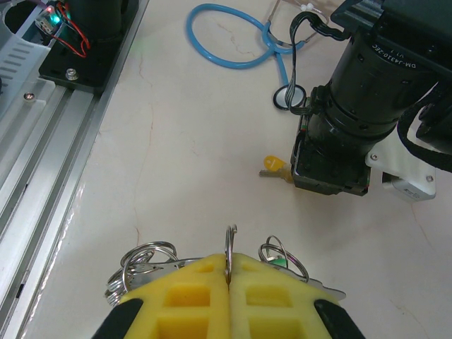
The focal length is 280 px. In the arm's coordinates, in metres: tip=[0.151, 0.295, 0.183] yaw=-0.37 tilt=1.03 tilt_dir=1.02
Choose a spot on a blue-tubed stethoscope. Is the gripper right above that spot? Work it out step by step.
Blue-tubed stethoscope: at (278, 47)
Going straight down, the gripper lands at: (167, 306)
Offset right in the picture: about 0.132 m
Offset up in the picture: about 0.381 m
Picture right, in the arm's axes = (cos(yaw), sin(yaw)) = (cos(-0.37), sin(-0.37)) = (0.932, -0.362)
Picture up, in the arm's axes = (-sin(yaw), cos(yaw)) = (0.362, 0.932)
Move = offset right * picture right + offset up * picture up = 0.132 * (0.932, -0.362) + 0.381 * (0.362, 0.932) = (0.261, 0.307) m
New position = tip + move = (0.151, 0.295) + (0.261, 0.307) = (0.412, 0.602) m
Distance to move = sqrt(0.261^2 + 0.307^2) = 0.403 m
Lined up (within 0.02 m)? 0.403 >= 0.02, so no
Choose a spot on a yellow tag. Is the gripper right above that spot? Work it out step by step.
Yellow tag: at (273, 164)
Going straight down, the gripper lands at: (167, 306)
Offset right in the picture: about 0.108 m
Offset up in the picture: about 0.160 m
Picture right, in the arm's axes = (cos(yaw), sin(yaw)) = (cos(-0.37), sin(-0.37)) = (0.932, -0.362)
Picture up, in the arm's axes = (-sin(yaw), cos(yaw)) = (0.362, 0.932)
Move = offset right * picture right + offset up * picture up = 0.108 * (0.932, -0.362) + 0.160 * (0.362, 0.932) = (0.159, 0.110) m
New position = tip + move = (0.151, 0.295) + (0.159, 0.110) = (0.310, 0.405) m
Distance to move = sqrt(0.159^2 + 0.110^2) = 0.193 m
Lined up (within 0.02 m)? 0.193 >= 0.02, so no
